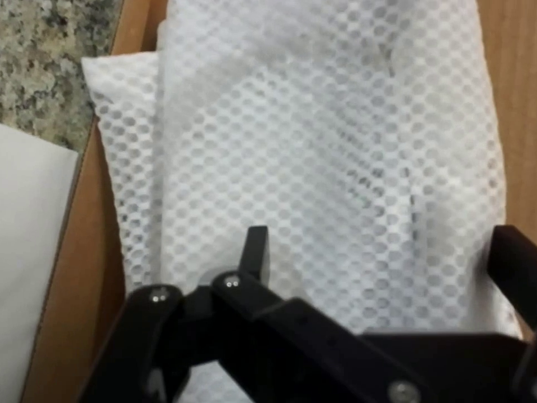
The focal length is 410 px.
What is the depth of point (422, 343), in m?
0.093
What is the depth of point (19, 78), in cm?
23.6
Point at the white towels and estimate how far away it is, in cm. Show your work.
Position in the image: (325, 140)
Opposite edges: (109, 167), (503, 167)
Apparent size = 503 - 109 = 394 px
Real size ≈ 15.9 cm
Depth = focal length * real size / apparent size = 410 * 15.9 / 394 = 16.5 cm
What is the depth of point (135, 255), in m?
0.168
